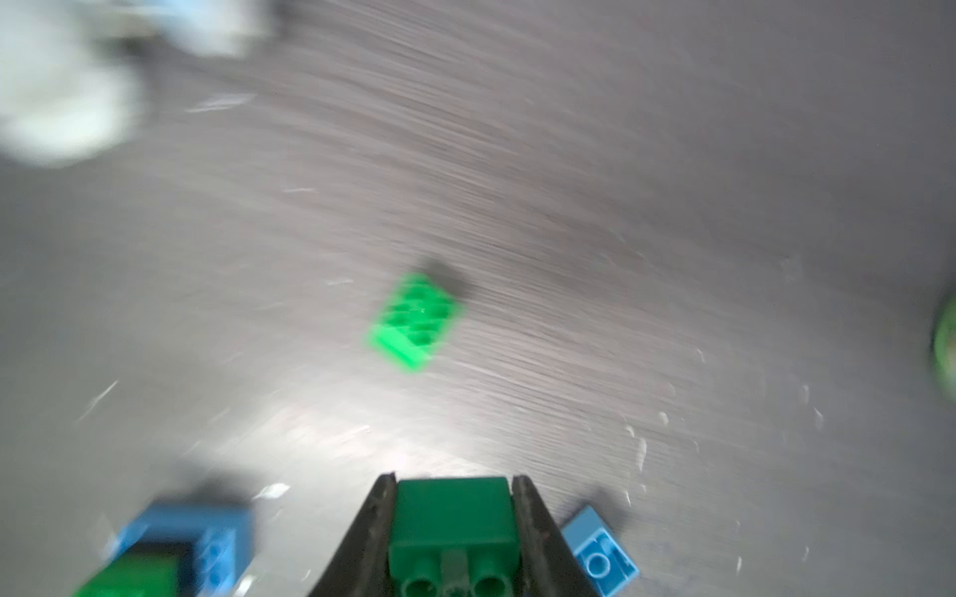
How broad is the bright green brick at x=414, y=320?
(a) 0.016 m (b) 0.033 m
(b) 0.033 m

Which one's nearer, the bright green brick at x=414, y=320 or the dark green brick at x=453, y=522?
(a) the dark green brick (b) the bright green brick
(a) the dark green brick

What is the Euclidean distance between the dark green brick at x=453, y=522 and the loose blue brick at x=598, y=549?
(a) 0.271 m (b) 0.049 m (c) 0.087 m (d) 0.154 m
(d) 0.154 m

